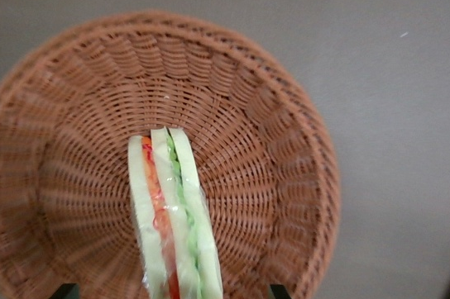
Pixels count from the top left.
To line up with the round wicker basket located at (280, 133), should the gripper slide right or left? Right
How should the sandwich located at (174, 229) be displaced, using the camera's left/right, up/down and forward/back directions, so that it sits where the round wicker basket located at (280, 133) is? 8.2cm to the right; 7.1cm up; 4.3cm forward
